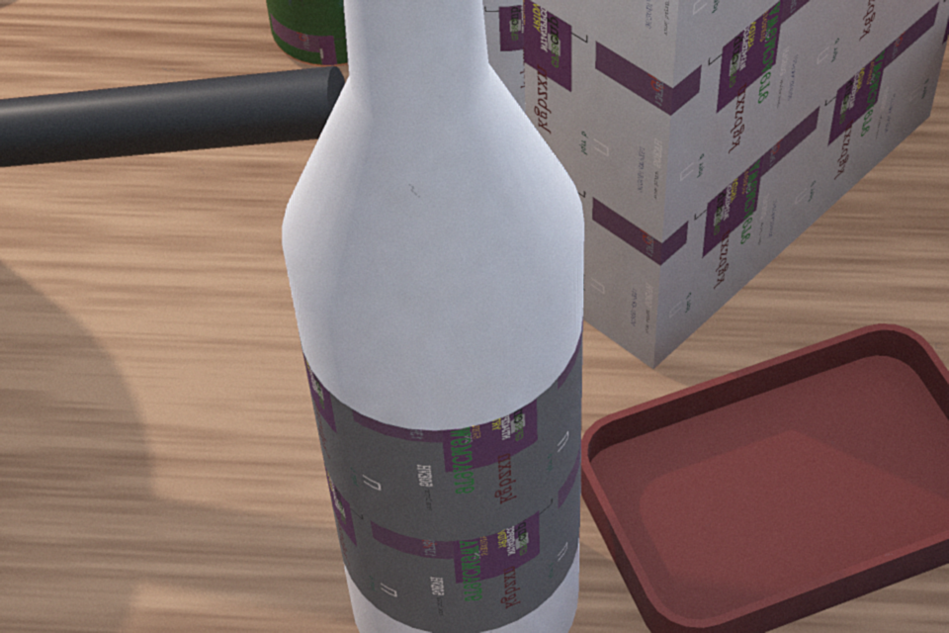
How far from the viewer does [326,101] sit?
535 millimetres

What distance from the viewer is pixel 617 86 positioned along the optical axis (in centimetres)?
55.2

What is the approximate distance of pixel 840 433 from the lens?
62.2 centimetres

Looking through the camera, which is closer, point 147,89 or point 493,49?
point 147,89

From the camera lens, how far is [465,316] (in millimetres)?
420

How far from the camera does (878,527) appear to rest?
0.598 meters

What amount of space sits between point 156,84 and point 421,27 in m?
0.203

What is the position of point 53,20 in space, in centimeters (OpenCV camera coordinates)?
(-18.3, -12.9, 77.3)

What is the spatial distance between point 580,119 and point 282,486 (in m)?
0.166

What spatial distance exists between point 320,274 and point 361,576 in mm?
141

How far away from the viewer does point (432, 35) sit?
14.82 inches

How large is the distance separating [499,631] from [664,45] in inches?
7.20

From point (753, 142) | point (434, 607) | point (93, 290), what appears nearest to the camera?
point (434, 607)

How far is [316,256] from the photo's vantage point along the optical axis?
1.400 feet

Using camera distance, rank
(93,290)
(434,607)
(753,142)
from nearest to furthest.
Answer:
(434,607) → (753,142) → (93,290)

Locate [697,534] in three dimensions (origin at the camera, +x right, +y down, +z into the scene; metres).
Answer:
(0.075, 0.073, 0.599)

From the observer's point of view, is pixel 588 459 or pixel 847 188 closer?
pixel 588 459

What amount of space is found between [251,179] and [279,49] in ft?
0.244

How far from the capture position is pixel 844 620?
58.1 centimetres

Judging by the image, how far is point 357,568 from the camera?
1.756 ft

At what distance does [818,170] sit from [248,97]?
0.228 meters

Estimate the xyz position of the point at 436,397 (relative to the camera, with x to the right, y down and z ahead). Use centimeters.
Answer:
(-0.9, 2.0, 44.0)
